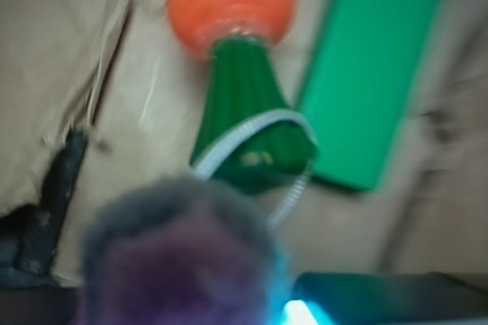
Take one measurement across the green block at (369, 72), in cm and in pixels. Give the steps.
Actual size ≈ 2.9 cm
Edges: (315, 55), (411, 86)
Apparent size = √((411 - 315)² + (86 - 55)²) = 101 px
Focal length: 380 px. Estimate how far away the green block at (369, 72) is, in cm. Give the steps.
Distance from the camera = focal length · actual size / apparent size = 380 · 2.9 / 101 = 10.9 cm
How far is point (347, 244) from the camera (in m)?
0.120
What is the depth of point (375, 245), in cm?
12.0
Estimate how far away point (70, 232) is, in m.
0.124
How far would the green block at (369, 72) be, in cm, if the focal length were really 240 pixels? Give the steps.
Distance from the camera = focal length · actual size / apparent size = 240 · 2.9 / 101 = 6.9 cm
